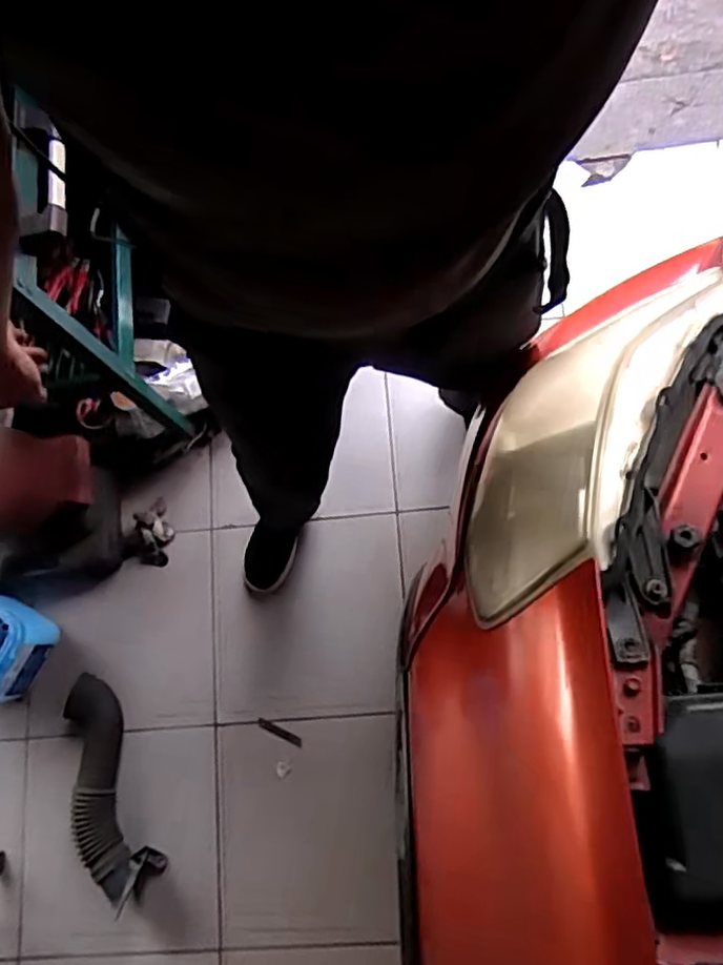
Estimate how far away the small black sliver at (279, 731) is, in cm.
136.3
